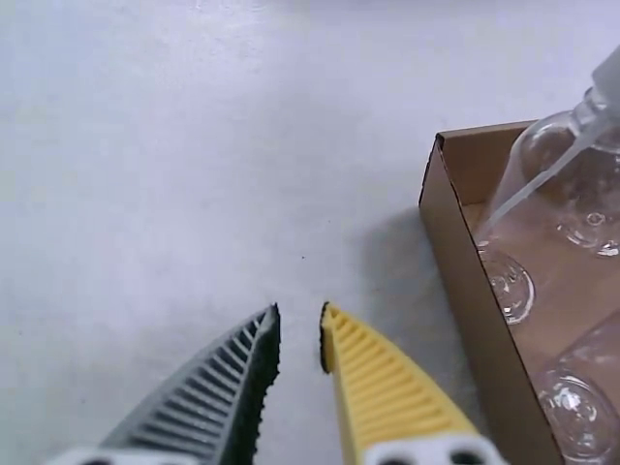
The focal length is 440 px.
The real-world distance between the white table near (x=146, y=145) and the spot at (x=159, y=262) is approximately 8.1 cm.
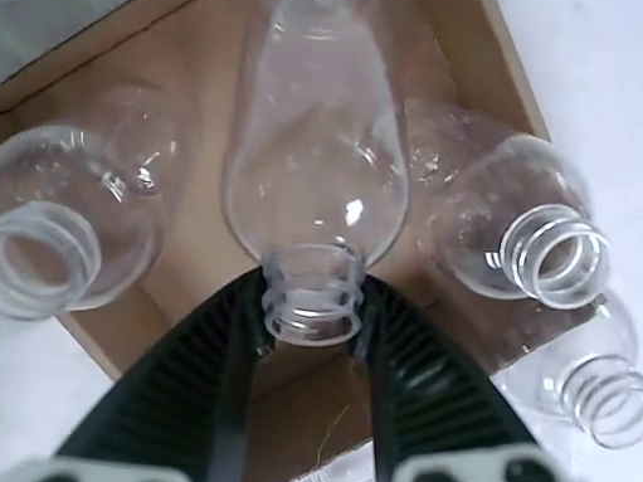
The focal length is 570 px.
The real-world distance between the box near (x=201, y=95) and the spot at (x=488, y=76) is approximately 9.7 cm.
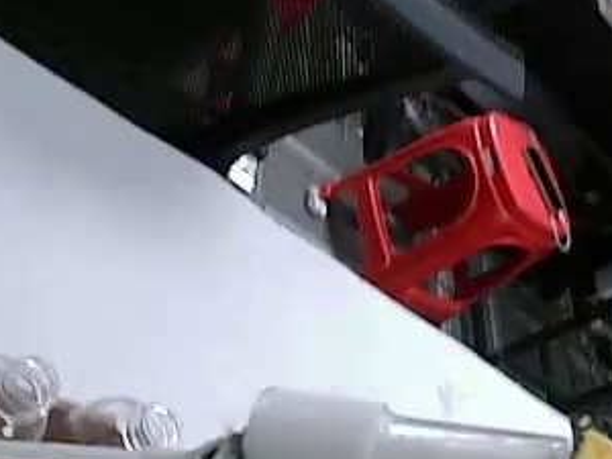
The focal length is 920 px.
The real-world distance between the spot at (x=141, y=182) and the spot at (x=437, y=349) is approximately 29.4 cm.
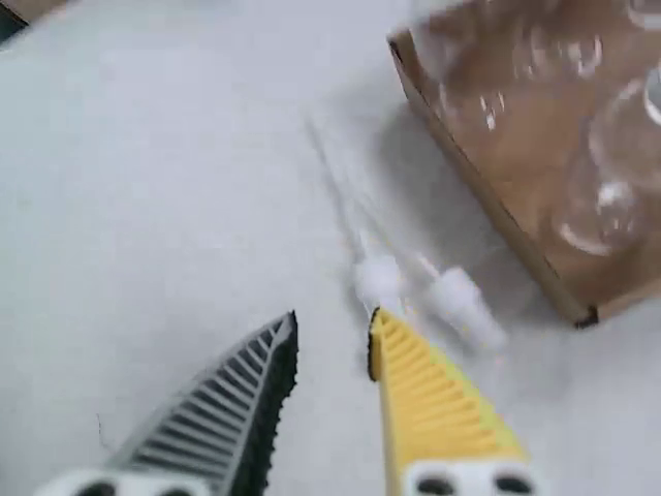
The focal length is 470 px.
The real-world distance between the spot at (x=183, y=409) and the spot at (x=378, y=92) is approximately 20.9 cm.
